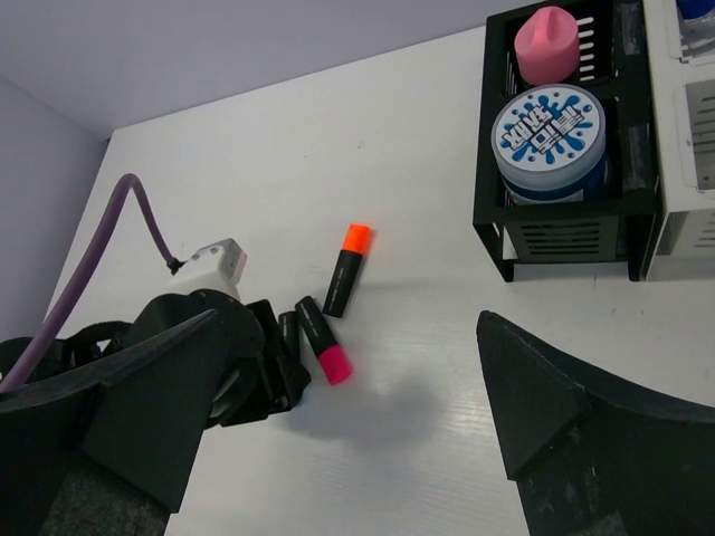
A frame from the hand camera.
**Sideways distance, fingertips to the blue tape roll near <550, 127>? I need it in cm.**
11.3 cm right.

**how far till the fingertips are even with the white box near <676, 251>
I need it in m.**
Estimated 0.127 m.

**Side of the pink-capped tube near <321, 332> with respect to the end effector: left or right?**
My answer: left.

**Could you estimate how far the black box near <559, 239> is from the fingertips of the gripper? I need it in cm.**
The gap is 22.7 cm.

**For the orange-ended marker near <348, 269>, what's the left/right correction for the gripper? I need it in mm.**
Looks like 16 mm left.

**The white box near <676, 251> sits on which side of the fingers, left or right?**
It's right for the white box near <676, 251>.

